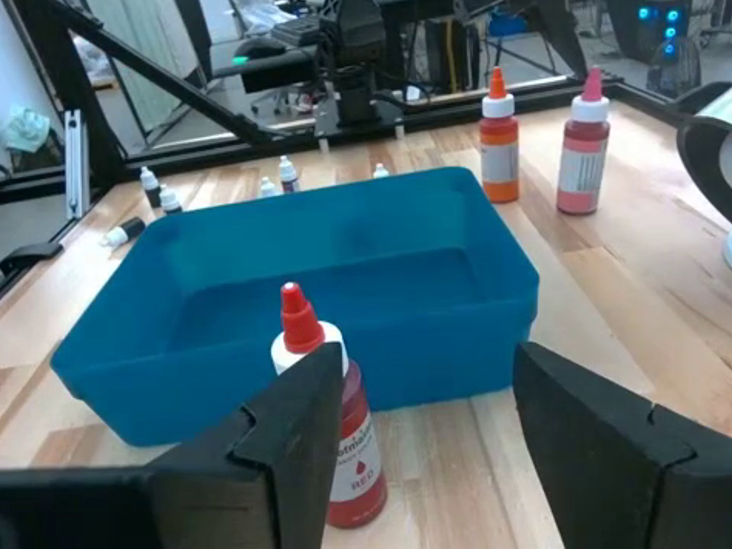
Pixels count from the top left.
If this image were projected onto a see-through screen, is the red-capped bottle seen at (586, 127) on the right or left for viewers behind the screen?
Left

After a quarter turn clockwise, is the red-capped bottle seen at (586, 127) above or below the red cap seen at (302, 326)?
Below

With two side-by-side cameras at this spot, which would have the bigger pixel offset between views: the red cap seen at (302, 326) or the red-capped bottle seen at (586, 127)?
The red cap

